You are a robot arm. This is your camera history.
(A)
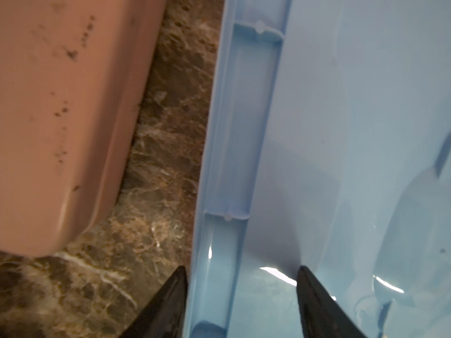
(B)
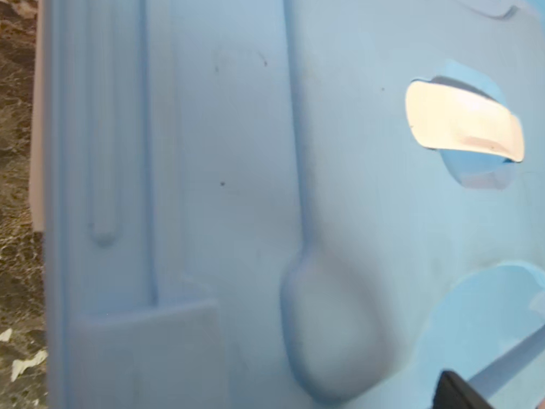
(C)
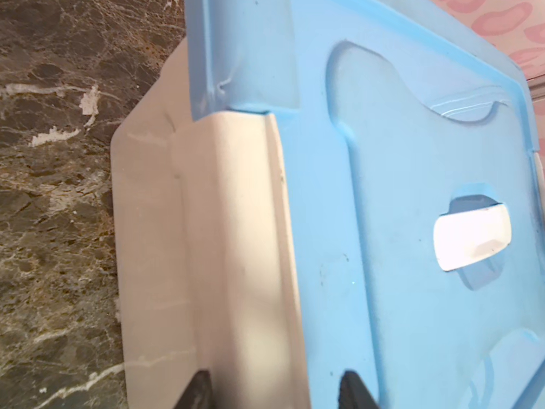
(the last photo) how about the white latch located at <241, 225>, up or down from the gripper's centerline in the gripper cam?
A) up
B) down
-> A
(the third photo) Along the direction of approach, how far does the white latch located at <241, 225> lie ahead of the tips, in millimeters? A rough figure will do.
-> 21 mm
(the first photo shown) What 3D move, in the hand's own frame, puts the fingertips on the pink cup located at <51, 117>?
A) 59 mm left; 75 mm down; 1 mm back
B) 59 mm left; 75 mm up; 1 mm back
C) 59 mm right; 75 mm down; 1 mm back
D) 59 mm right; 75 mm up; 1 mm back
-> B
